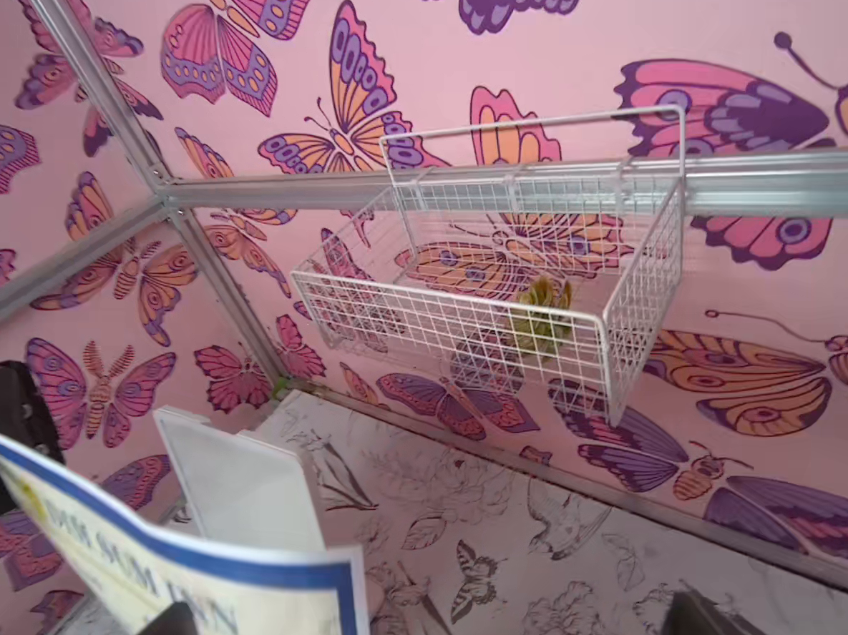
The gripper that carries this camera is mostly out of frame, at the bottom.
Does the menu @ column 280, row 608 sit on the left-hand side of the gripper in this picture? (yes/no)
yes
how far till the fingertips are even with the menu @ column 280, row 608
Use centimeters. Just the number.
2.3
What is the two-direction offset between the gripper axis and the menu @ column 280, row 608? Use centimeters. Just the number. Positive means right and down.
-4.1, 2.4
